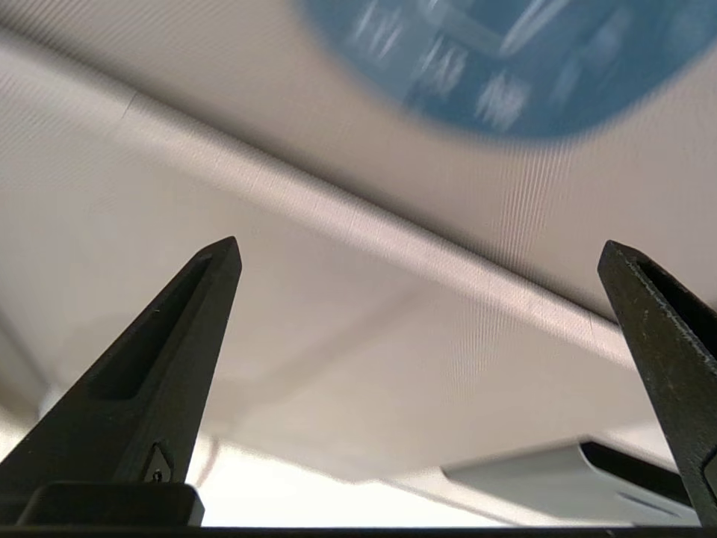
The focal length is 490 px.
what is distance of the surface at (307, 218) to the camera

Its depth is about 174 millimetres.

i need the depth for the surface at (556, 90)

Maybe 116 millimetres.

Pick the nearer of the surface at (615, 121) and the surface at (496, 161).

Should be the surface at (615, 121).

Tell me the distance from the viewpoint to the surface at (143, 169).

Close to 170 millimetres.

